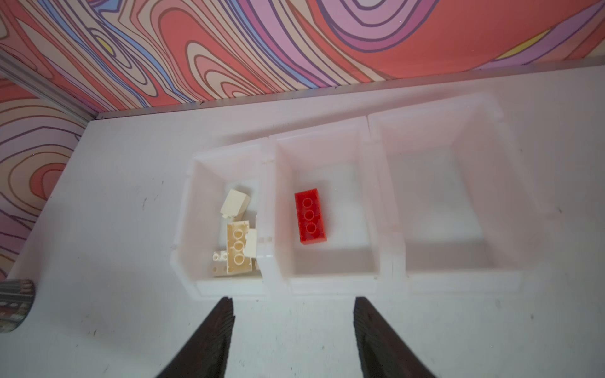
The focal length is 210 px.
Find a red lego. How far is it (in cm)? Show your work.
Pixel: (309, 217)
Opposite edges: (304, 191), (314, 243)
Apparent size = √((314 - 304)² + (243 - 191)²) = 53 px
Physical size ≈ 6.5 cm
Depth = focal length · physical size / apparent size = 210 · 6.5 / 53 = 25.8 cm
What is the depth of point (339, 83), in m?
0.393
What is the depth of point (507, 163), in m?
0.192
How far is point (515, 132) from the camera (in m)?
0.266
